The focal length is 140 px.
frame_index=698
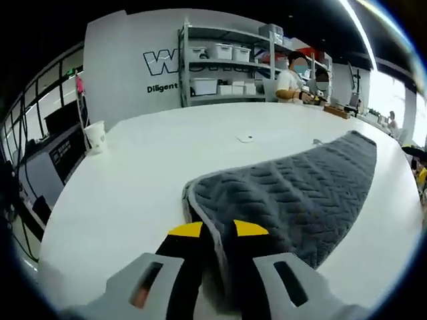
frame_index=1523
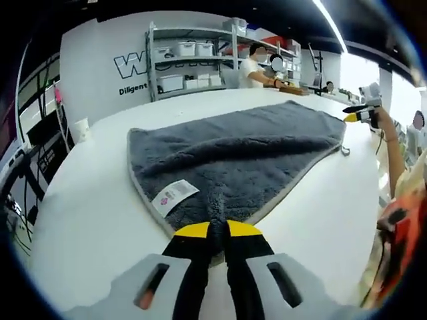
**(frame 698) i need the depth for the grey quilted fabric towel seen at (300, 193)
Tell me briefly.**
Roughly 155 mm.

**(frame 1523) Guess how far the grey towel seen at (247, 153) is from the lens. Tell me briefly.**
Looks like 208 mm.

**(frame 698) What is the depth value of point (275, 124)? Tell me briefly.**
About 457 mm from the camera.

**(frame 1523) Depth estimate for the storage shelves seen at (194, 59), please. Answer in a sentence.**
It's 1785 mm away.

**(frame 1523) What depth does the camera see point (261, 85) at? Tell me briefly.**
Looks like 1507 mm.

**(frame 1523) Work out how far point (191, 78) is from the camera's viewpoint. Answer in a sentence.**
Point (191, 78) sits about 2504 mm away.

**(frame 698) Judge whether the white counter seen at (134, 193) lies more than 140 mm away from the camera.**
Yes

